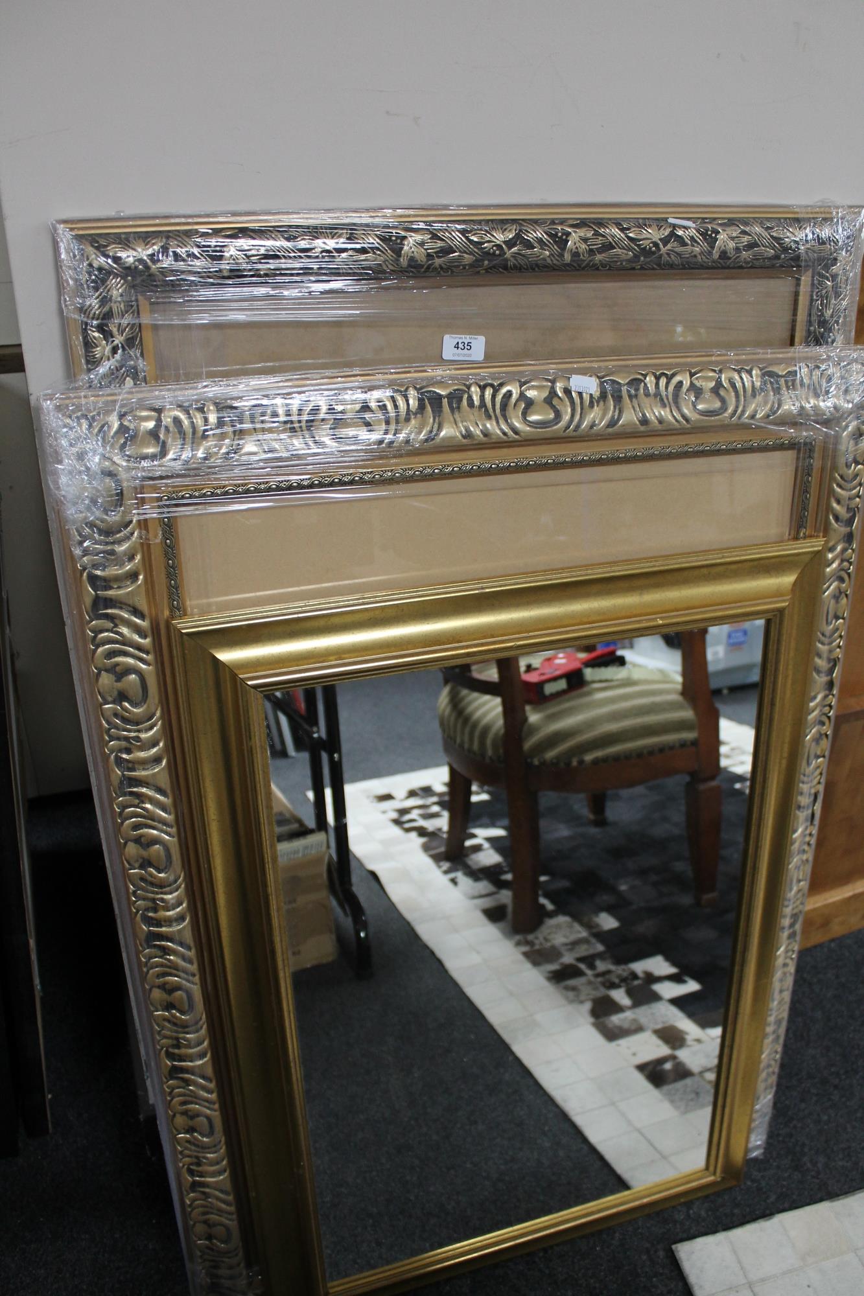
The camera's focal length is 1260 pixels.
closest to lens, pixel x=697, y=36 or the mirror glass at x=446, y=964: pixel x=697, y=36
viewer distance to pixel x=626, y=159: 1.34 m
pixel x=278, y=408 depth estimate: 1.22 m
Euclidean distance pixel x=697, y=36 to pixel x=568, y=1105: 1.28 m
measured distance pixel x=278, y=408 to the mirror glass at x=446, y=964: 0.75 m
